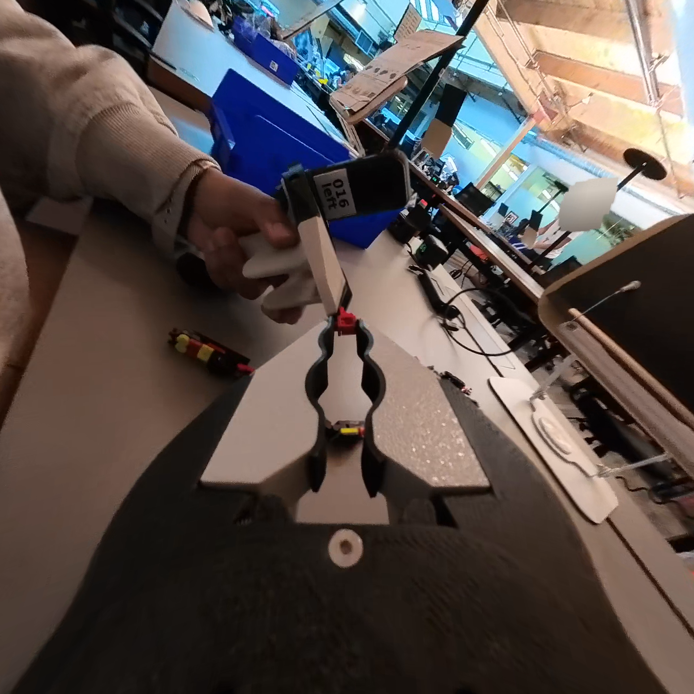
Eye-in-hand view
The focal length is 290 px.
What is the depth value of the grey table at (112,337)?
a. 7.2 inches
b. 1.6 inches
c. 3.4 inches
a.
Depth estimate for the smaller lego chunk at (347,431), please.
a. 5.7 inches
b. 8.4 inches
b.
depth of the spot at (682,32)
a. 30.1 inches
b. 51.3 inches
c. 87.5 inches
c.
